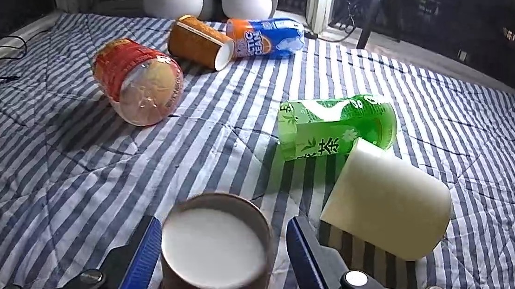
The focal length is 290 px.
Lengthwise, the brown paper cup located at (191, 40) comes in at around 4.1 inches.
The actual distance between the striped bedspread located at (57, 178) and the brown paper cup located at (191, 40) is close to 10.8 inches.
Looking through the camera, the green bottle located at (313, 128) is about 10.1 inches away.
